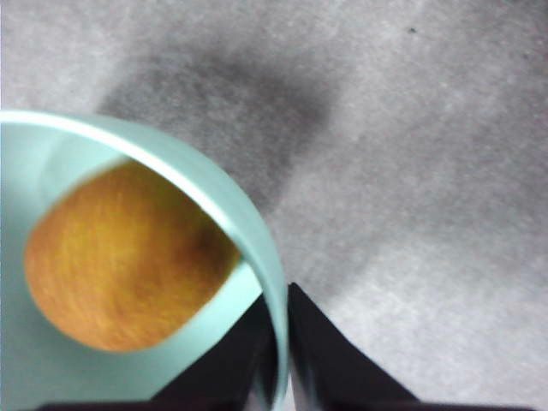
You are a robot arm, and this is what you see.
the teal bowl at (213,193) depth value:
8 cm.
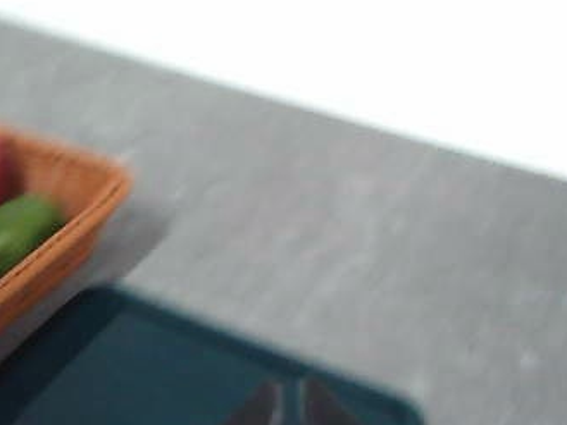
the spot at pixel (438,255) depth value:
66 cm.
